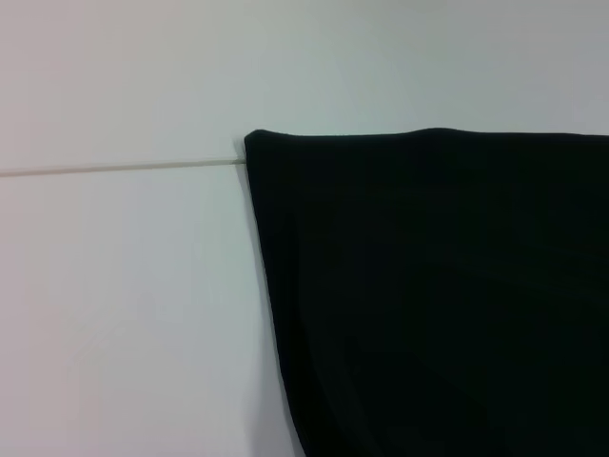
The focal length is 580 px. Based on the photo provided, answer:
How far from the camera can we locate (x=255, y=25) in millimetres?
408

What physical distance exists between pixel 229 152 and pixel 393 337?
0.450ft

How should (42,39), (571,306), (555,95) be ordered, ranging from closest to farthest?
(571,306) < (42,39) < (555,95)

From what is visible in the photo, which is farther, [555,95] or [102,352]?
[555,95]

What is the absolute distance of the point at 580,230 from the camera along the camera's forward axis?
13.17 inches

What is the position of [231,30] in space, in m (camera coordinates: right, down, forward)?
(-0.045, -0.137, 0.398)

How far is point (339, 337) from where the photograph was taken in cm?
25.7

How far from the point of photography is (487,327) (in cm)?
27.6

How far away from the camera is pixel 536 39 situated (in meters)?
0.47

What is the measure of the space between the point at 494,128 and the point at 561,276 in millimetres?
118

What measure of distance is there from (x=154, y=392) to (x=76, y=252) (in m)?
0.08

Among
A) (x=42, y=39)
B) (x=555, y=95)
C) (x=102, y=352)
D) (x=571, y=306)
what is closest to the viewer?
(x=102, y=352)

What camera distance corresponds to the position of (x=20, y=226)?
10.61 inches

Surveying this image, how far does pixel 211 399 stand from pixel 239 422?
0.01 m

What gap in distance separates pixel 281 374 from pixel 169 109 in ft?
0.57

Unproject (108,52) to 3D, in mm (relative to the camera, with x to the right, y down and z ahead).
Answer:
(-117, -110, 360)

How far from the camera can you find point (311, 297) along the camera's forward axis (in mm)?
268

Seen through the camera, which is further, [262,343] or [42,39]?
[42,39]

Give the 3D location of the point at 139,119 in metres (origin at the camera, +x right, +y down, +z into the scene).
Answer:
(-0.089, -0.063, 0.328)

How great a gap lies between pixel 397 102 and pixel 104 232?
8.19 inches

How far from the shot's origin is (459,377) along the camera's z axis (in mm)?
256

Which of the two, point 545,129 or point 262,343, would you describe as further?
point 545,129

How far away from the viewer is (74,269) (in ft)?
0.85
